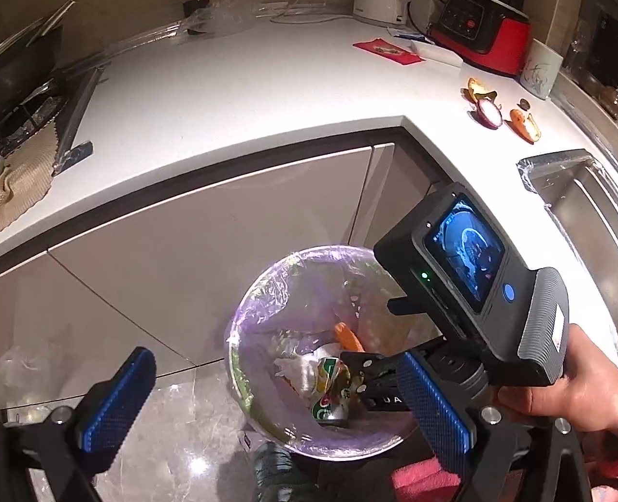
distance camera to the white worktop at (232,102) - 33 cm
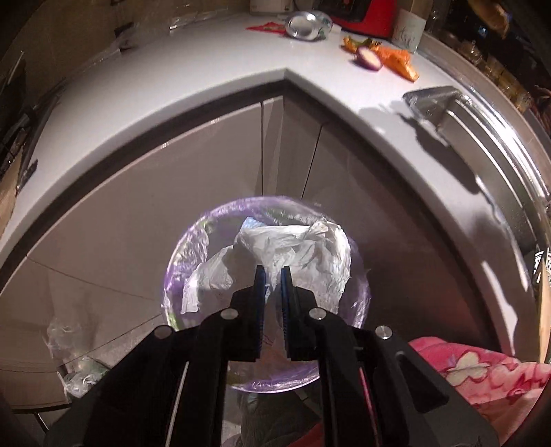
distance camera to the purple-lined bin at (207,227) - 29 cm
